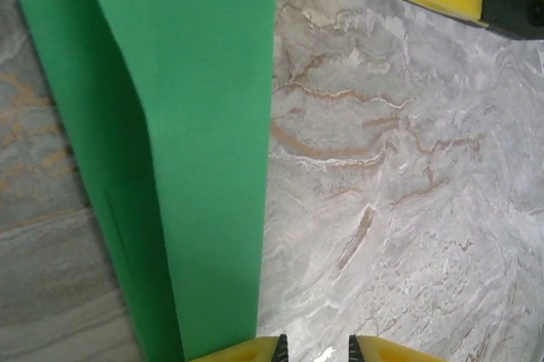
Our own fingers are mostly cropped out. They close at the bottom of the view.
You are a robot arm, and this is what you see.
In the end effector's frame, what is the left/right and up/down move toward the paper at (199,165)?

Left: 2.4 centimeters, then up: 4.4 centimeters.

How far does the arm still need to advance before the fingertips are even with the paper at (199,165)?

0.7 centimeters.

